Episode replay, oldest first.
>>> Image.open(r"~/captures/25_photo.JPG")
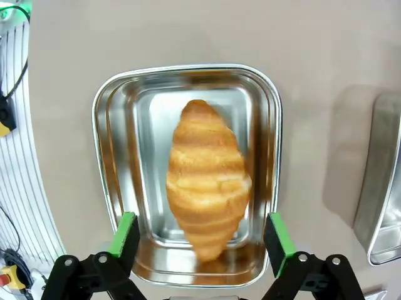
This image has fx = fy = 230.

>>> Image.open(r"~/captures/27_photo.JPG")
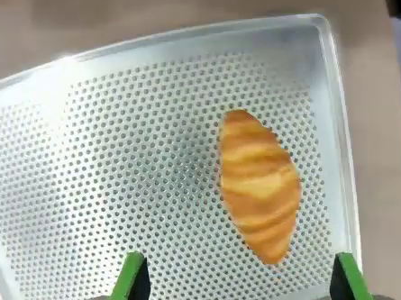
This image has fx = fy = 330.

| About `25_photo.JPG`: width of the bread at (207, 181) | 2.5 inches. |
